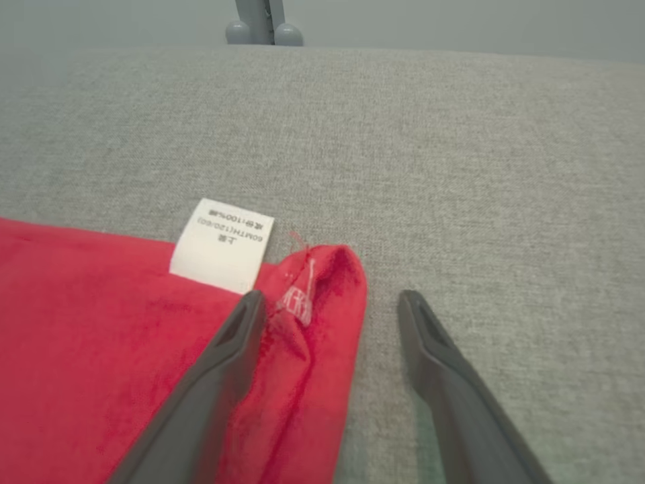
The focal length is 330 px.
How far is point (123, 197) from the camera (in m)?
0.127
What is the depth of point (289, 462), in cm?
8.0
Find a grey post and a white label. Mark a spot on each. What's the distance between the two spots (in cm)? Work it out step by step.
Grey post: at (261, 23), depth ≈ 47.6 cm
White label: at (222, 245), depth ≈ 10.6 cm
Gap across the image ≈ 35.7 cm
Depth gap = 47.6 - 10.6 = 37.0 cm
Distance = √(gap across the image² + depth gap²) = √(35.7² + 37.0²) = 51.4 cm
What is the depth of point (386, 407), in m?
0.087
